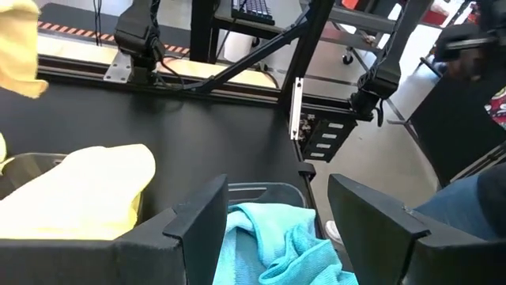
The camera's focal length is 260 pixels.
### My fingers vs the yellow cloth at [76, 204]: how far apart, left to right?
0.189 meters to the left

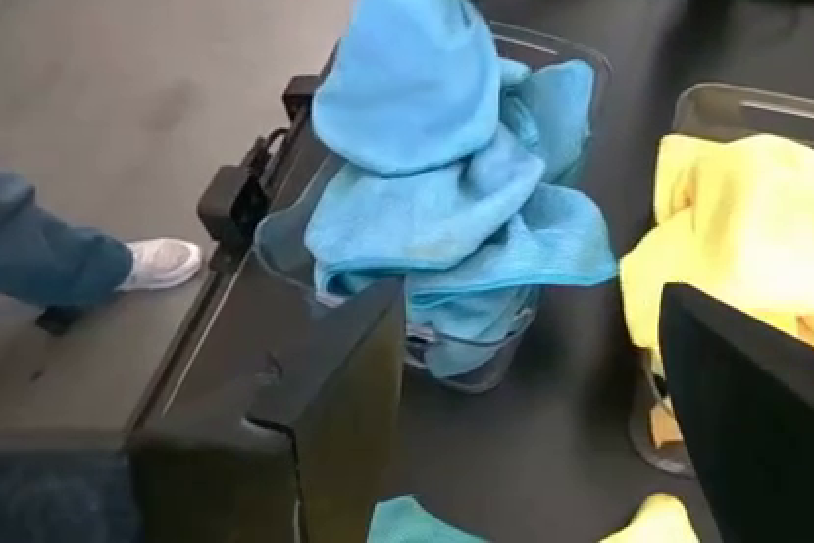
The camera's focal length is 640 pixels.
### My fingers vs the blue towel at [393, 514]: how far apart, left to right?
0.054 meters to the left

